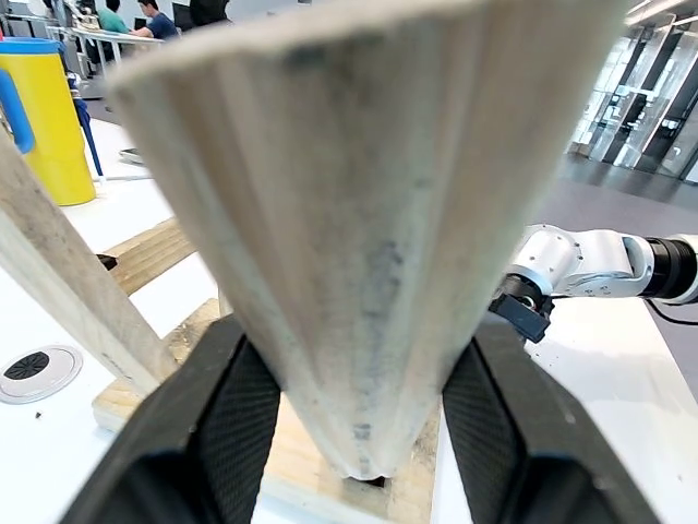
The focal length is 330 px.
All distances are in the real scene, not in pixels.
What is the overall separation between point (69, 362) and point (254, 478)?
0.300 m

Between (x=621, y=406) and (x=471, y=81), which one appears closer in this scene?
(x=471, y=81)

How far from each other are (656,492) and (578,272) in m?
0.186

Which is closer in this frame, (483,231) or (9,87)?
(483,231)

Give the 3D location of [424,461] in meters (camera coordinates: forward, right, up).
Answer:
(0.228, 0.048, -0.121)

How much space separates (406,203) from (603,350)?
0.450m

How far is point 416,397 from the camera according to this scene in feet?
0.261

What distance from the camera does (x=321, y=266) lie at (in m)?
0.053

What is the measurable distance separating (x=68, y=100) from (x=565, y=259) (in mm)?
647

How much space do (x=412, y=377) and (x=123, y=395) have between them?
254mm

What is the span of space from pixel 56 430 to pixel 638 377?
53.5 cm

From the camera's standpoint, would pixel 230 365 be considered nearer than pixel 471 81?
No

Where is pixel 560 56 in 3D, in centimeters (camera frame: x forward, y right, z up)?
(3.6, 2.3, 2.5)

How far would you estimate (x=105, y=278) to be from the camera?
0.458ft

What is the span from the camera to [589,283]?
31.3 centimetres

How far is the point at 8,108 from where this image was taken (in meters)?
0.392

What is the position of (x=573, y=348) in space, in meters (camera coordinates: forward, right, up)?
(0.381, 0.250, -0.073)

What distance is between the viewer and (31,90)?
0.409 m

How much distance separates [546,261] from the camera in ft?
0.981

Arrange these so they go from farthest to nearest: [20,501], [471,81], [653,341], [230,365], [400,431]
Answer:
1. [653,341]
2. [20,501]
3. [400,431]
4. [230,365]
5. [471,81]

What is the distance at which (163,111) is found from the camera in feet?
0.130

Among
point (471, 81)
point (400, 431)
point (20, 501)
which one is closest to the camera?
point (471, 81)

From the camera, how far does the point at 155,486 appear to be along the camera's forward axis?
5.2 cm
